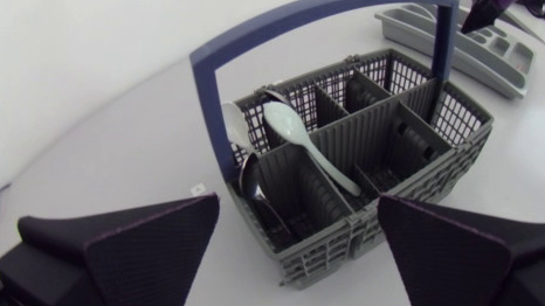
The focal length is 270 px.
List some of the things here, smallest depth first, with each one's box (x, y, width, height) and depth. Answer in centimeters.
white plastic spoon: [263, 102, 98, 94]; 17.1 cm
gray cutlery basket: [229, 50, 262, 238]; 23.1 cm
white plastic spoon: [221, 102, 34, 51]; 23.5 cm
gray cutlery tray: [375, 4, 158, 94]; 41.3 cm

